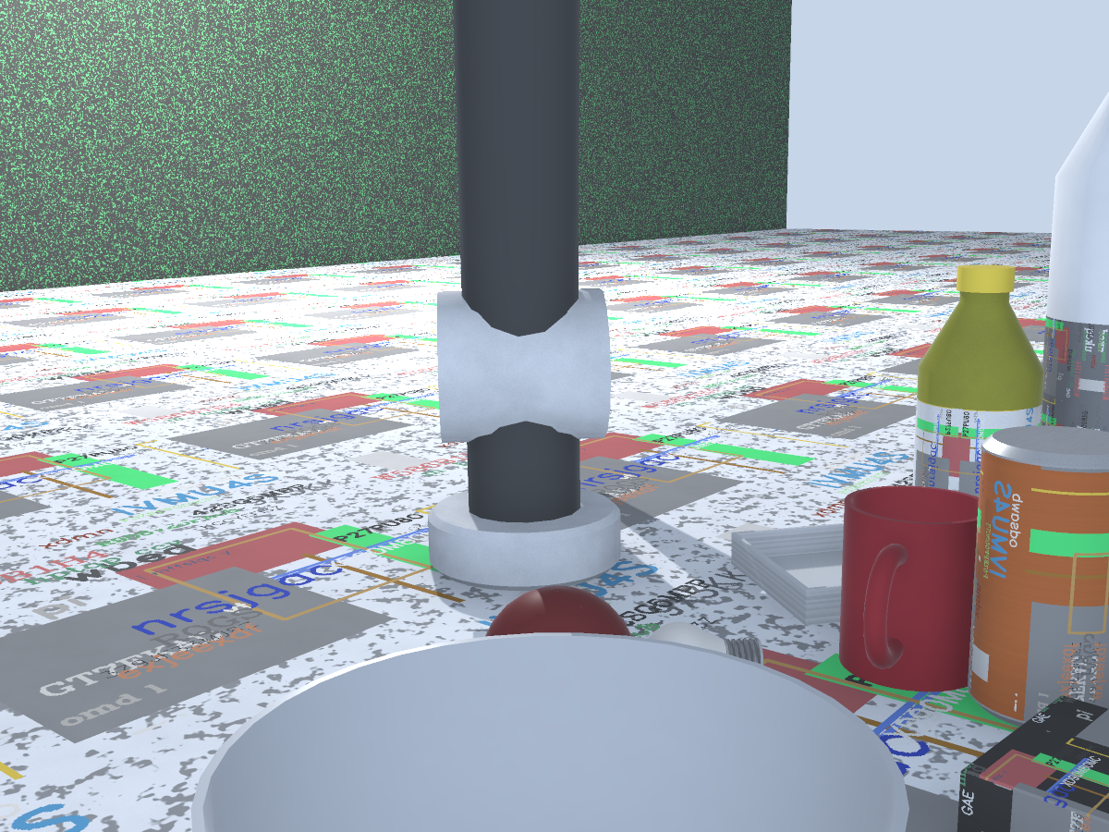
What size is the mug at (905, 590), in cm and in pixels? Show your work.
Real size ≈ 10.4 cm
Edges: (900, 689), (912, 486)
Apparent size = √((912 - 900)² + (689 - 486)²) = 203 px
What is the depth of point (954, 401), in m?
0.638
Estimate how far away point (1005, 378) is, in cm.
62.7
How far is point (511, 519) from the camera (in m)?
0.701
